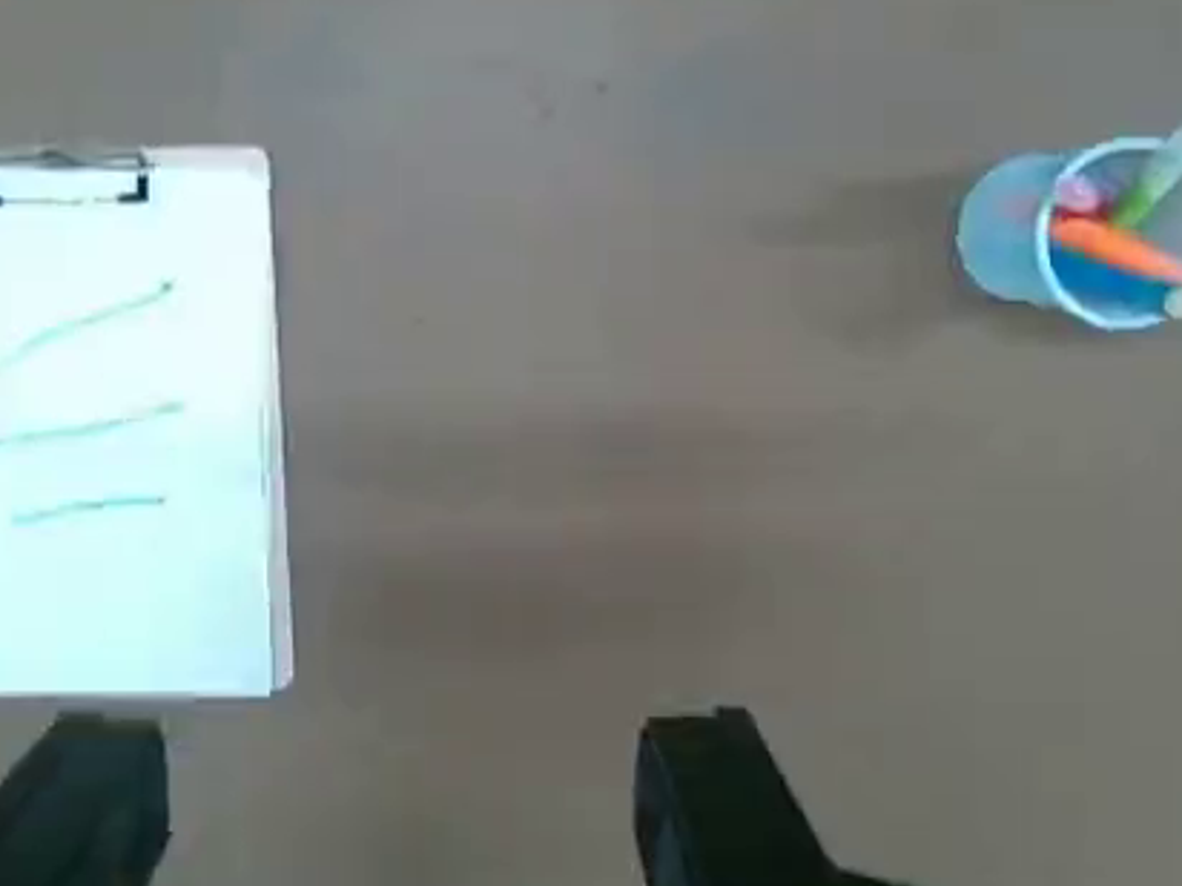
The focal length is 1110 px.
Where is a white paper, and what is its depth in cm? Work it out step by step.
Location: (84, 546)
Opposite edges: (65, 154), (87, 698)
Apparent size = √((87 − 65)² + (698 − 154)²) = 544 px
Actual size ≈ 31.1 cm
Distance from the camera = focal length × actual size / apparent size = 1110 × 31.1 / 544 = 63.5 cm
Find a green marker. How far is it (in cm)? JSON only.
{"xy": [1163, 179], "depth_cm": 51.7}
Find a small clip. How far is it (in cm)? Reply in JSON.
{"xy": [61, 179], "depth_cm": 59.6}
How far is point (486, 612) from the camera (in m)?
0.645
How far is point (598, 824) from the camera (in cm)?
66.7
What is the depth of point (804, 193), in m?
0.611
